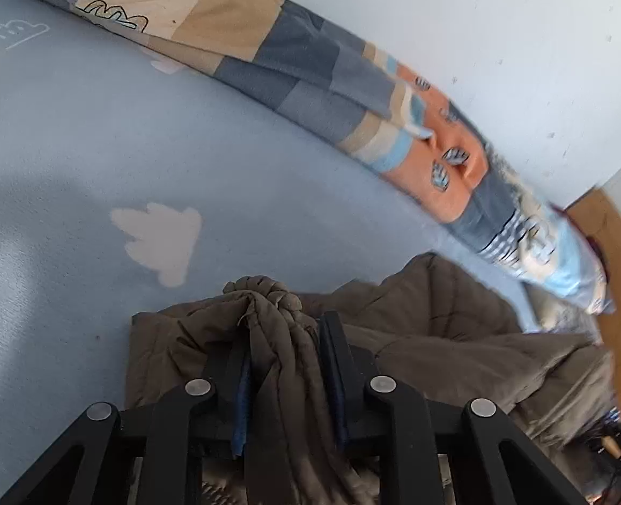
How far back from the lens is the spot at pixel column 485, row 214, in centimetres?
~60cm
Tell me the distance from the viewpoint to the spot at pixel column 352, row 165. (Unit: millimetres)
~518mm
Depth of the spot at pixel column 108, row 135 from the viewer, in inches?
~10in
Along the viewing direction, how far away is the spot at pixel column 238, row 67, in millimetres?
~406mm
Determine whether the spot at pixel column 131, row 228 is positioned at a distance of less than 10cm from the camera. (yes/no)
no
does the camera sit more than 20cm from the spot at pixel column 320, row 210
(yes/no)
yes
